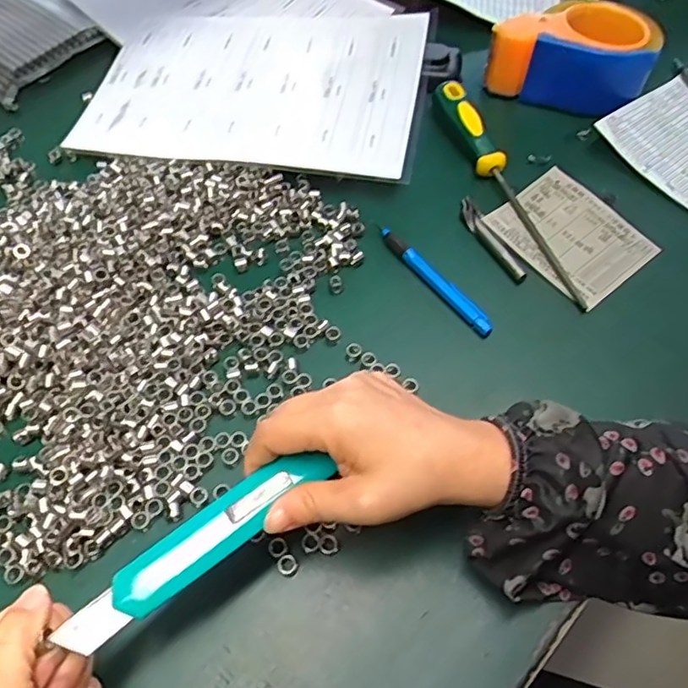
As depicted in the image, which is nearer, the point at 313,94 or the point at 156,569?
the point at 156,569

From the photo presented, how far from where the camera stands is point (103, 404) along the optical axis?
38.5 centimetres

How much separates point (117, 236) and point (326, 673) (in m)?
0.331

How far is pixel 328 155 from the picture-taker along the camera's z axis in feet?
1.644

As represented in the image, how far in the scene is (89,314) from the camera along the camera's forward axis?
0.422 metres

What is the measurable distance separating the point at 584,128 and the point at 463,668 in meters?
0.448

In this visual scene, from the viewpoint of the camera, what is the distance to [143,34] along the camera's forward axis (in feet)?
2.014

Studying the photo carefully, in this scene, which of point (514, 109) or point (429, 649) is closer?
point (429, 649)

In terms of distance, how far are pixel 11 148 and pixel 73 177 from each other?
0.083 m

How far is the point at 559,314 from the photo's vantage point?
0.438 metres

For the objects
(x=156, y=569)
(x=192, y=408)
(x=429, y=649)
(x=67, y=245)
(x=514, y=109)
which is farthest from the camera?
(x=514, y=109)

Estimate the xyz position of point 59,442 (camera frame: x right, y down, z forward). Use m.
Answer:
(-0.179, 0.062, 0.376)

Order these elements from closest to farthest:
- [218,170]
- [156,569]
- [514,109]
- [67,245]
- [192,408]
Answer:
[156,569] → [192,408] → [67,245] → [218,170] → [514,109]

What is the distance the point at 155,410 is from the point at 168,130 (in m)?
0.275

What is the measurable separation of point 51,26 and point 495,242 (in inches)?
20.11

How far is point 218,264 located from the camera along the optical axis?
459 mm

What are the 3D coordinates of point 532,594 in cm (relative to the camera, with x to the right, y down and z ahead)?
(10.3, 13.6, 32.5)

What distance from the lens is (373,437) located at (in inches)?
11.15

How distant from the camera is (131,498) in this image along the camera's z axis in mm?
360

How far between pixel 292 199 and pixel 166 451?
232 millimetres

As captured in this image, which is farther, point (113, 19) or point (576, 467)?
point (113, 19)

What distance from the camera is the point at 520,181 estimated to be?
1.794ft

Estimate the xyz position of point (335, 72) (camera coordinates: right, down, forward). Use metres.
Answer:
(-0.007, -0.253, 0.557)
